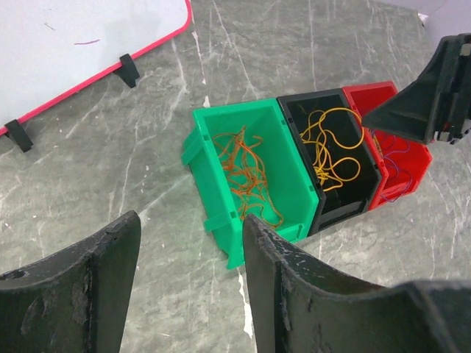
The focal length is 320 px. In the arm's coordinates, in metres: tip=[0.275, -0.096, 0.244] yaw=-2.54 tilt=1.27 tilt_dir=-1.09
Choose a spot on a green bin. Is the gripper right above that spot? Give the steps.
Green bin: pixel (238, 111)
Spot straight below the gripper: (123, 263)
Offset right in the picture ~ 0.106 m
Offset up in the picture ~ 0.171 m
Picture right, in the arm's axes = (cos(yaw), sin(yaw)) = (cos(-2.54), sin(-2.54)) = (-0.824, -0.566)
Picture up, in the arm's axes = (-sin(yaw), cos(yaw)) = (0.566, -0.824)
Move = offset right * picture right + offset up * picture up = 0.106 * (-0.824, -0.566) + 0.171 * (0.566, -0.824) = (0.009, -0.201) m
Target = tip + move = (0.275, -0.096) + (0.009, -0.201) = (0.284, -0.297) m
Distance to move = sqrt(0.009**2 + (-0.201)**2) = 0.201 m
Lined up (within 0.02 m)? 0.201 >= 0.02, so no
